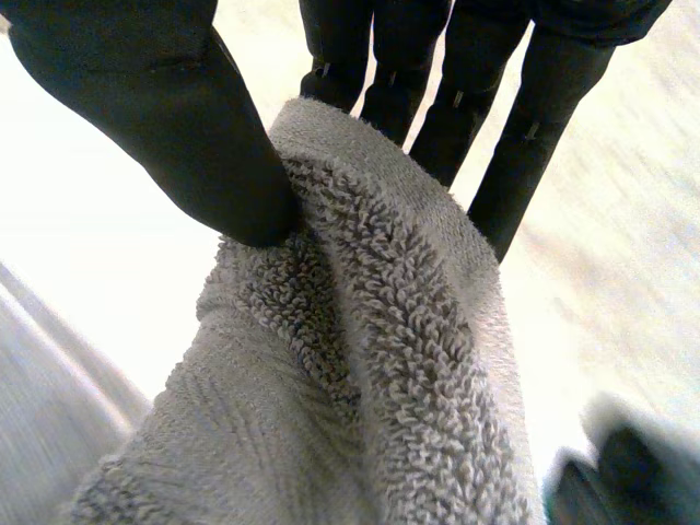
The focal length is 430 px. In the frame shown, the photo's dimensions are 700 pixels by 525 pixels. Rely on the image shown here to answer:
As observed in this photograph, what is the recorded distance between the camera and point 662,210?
1.614 feet

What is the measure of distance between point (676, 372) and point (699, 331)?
0.06 meters

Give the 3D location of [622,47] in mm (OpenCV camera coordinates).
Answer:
(314, -240, 485)

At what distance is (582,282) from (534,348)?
0.340ft

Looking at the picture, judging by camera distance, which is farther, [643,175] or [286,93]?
[286,93]

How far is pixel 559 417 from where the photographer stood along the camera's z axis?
541 mm

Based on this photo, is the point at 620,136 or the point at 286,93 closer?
the point at 620,136

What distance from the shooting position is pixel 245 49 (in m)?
0.66

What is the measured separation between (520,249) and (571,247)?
0.06 metres

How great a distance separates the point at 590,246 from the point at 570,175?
90mm

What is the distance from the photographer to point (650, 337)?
0.51 metres

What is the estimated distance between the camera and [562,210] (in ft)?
1.74

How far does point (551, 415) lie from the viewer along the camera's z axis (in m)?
0.53

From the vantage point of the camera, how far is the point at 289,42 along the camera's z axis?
63.4 centimetres

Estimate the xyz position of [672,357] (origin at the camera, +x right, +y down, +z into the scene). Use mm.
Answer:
(387, 117, 507)

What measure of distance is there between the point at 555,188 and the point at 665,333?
0.701 feet

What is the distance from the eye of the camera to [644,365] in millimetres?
518

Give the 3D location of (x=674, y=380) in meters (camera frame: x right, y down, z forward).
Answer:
(0.392, 0.145, 0.510)

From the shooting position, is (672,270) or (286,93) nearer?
(672,270)

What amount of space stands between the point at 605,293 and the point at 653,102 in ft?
0.74

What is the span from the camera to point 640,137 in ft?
1.61
